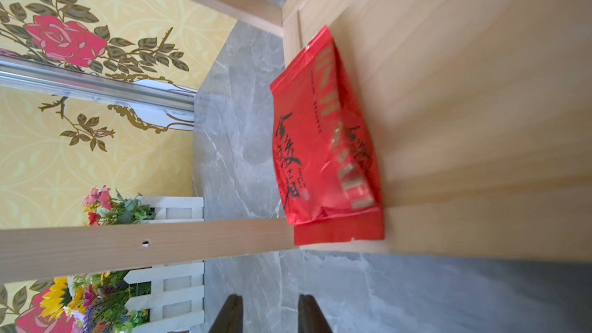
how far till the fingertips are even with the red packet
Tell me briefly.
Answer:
Close to 5.2 cm.
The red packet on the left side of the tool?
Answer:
No.
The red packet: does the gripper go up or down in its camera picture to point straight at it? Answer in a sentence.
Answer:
Go up.
